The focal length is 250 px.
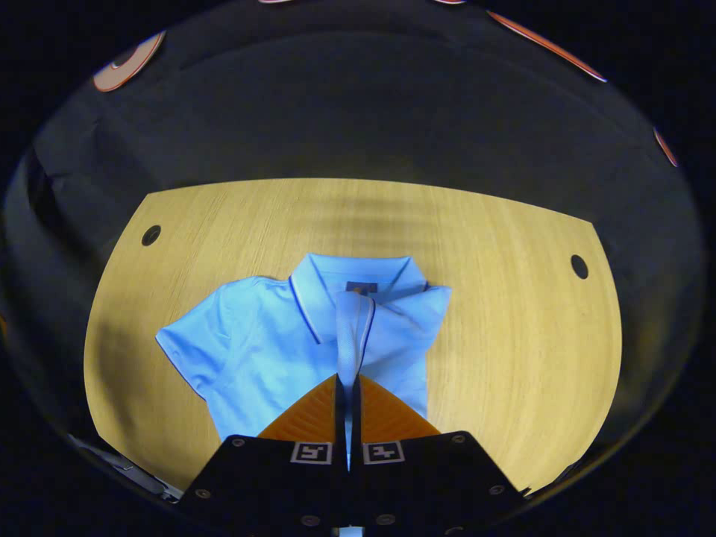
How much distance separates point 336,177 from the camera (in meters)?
0.39

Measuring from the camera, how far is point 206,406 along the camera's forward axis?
0.22 metres

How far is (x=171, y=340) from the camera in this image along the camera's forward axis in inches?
9.76

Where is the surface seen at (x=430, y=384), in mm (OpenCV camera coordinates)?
(86, 150, 236)

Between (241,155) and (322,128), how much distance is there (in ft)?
0.50

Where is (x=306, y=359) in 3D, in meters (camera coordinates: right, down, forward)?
(-0.056, 0.116, 0.246)

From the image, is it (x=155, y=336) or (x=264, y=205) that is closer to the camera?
(x=155, y=336)

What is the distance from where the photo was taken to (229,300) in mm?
282

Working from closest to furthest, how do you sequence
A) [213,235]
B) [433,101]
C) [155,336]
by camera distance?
[433,101] < [155,336] < [213,235]

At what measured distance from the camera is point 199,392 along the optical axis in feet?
0.72

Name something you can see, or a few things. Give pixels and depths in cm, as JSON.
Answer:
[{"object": "collar", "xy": [356, 280], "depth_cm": 30.2}, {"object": "wooden table", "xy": [506, 350], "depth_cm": 25.0}, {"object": "light blue polo shirt", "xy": [259, 350], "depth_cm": 25.0}]

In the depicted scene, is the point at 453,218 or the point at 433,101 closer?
the point at 433,101

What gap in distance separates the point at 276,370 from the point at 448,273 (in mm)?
259

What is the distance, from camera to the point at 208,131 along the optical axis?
251mm

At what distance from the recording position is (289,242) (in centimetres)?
33.4

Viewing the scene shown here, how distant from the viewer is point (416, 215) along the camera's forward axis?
1.182ft

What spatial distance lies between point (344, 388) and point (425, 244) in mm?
262

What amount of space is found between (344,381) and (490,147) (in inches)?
13.94
